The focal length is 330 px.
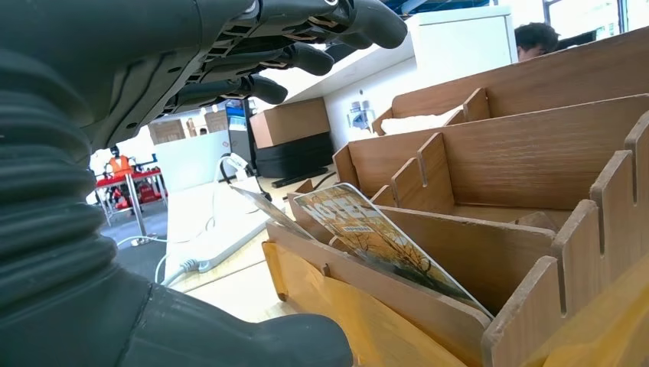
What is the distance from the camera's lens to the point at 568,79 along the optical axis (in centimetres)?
17.8

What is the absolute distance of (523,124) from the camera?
16.1 centimetres

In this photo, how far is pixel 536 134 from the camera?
6.22 inches

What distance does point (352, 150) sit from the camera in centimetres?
28.0
